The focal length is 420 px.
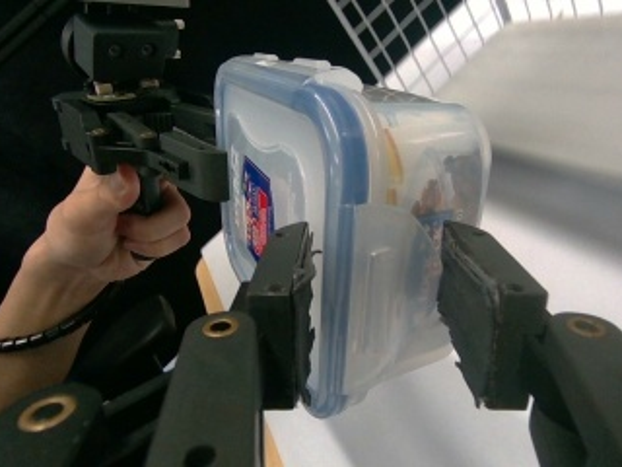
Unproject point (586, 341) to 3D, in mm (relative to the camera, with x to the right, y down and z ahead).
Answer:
(42, 17, 62)

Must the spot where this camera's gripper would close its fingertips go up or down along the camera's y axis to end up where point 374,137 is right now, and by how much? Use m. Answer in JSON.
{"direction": "up", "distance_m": 0.027}

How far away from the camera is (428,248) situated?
102 mm

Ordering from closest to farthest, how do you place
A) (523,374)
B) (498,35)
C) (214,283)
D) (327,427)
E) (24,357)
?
(523,374) < (327,427) < (24,357) < (498,35) < (214,283)

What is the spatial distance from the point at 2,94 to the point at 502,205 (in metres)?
1.09

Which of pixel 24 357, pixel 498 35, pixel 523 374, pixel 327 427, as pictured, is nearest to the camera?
pixel 523 374

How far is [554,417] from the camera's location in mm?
64

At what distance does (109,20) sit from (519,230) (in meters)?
0.28

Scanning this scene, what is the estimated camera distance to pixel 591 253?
0.23 metres

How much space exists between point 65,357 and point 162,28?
26.8 cm

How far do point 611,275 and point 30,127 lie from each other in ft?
3.83

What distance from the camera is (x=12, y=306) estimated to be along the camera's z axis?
323 millimetres

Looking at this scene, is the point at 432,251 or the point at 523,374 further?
the point at 432,251

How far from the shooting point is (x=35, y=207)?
1084 mm

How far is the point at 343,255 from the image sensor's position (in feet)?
0.30

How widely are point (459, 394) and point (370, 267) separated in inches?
6.71

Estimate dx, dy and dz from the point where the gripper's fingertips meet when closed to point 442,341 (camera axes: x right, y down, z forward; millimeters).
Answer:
(21, 24, 7)

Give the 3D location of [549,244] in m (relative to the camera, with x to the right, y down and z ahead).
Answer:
(0.146, 0.007, 0.249)

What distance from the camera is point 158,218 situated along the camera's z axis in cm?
28.3

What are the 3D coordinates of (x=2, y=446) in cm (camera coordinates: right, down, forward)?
(-3.5, 2.4, 5.1)

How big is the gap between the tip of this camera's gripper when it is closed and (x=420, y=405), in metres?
0.16

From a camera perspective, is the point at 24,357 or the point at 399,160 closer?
the point at 399,160

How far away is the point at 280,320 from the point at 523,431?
0.602 feet

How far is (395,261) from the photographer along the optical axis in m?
0.10

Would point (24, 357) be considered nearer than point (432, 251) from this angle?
No

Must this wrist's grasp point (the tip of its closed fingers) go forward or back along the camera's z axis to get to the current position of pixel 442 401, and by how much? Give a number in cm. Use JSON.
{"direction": "forward", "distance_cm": 12.0}

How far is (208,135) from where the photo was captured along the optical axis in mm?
247
